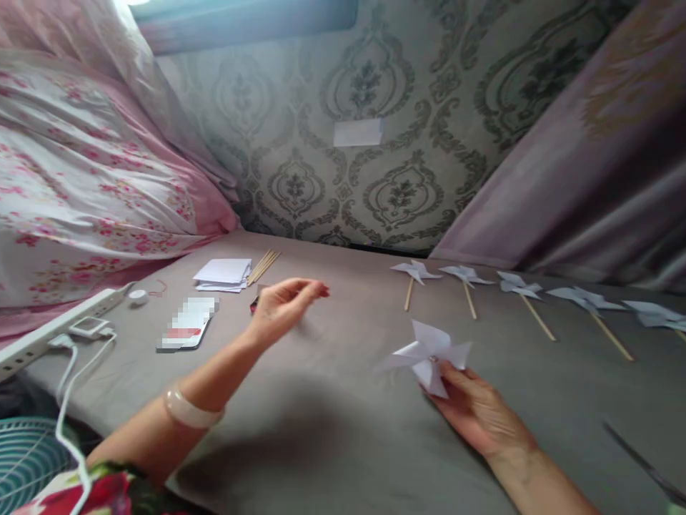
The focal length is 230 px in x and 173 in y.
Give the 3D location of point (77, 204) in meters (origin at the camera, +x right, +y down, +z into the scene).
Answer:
(-0.588, -0.160, 0.396)

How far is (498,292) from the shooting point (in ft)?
2.04

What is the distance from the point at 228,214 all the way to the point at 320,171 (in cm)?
36.9

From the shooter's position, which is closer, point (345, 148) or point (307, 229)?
point (345, 148)

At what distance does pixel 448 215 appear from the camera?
0.79 meters

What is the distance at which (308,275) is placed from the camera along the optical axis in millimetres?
583

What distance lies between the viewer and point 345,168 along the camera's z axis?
2.388 feet

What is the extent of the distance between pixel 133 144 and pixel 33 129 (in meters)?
0.19

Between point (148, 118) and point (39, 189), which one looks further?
point (148, 118)

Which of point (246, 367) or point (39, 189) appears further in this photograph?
point (39, 189)

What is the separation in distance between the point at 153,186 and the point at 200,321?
1.546 feet

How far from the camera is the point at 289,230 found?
936mm

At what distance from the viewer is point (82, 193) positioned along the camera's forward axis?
1.322ft

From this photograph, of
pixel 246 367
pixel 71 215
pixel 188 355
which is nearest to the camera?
pixel 246 367

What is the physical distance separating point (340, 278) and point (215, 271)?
0.32 m

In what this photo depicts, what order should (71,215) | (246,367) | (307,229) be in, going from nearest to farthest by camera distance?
(246,367) < (71,215) < (307,229)

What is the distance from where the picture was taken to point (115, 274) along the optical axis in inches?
18.56

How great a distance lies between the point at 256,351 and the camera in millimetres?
241

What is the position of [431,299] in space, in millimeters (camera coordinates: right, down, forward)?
(185, 126, 563)

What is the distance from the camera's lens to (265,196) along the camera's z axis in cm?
84.6

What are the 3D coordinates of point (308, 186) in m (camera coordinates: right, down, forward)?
(-0.125, -0.323, 0.787)

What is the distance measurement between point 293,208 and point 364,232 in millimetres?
290

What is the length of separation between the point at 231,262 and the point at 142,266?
0.767 feet
